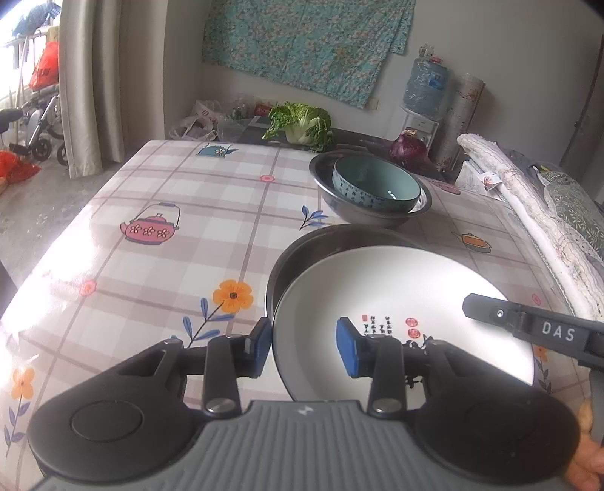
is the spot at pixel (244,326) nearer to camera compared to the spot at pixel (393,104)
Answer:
yes
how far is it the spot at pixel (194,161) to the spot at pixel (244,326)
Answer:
0.31 metres
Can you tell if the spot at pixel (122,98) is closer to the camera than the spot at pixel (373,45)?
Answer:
yes
